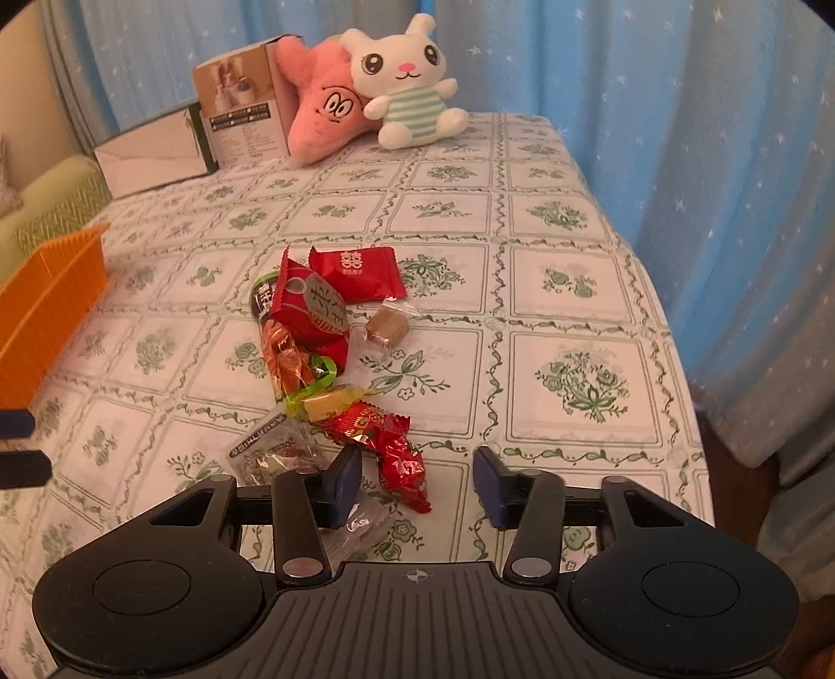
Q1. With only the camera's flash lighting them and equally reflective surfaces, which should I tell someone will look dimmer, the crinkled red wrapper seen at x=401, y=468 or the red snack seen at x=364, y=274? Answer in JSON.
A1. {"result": "the red snack"}

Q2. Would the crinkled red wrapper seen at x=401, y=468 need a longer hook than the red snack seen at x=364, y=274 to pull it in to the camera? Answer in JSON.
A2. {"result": "no"}

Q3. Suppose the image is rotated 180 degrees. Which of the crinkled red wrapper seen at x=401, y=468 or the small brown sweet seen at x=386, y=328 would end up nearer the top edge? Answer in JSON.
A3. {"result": "the crinkled red wrapper"}

